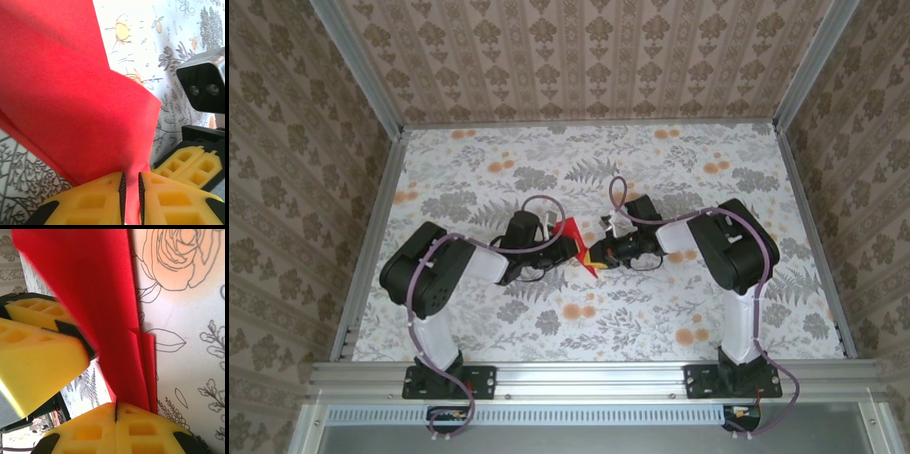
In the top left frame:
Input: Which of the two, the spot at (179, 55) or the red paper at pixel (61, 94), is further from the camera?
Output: That's the spot at (179, 55).
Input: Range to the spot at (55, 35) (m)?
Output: Somewhere near 0.072 metres.
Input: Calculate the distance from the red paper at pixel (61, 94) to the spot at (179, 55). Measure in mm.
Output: Around 144 millimetres, point to point.
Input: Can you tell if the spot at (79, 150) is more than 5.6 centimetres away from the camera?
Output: yes
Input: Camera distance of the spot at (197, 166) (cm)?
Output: The spot at (197, 166) sits about 11.4 centimetres away.
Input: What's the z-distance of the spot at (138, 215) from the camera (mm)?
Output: Depth: 110 millimetres.
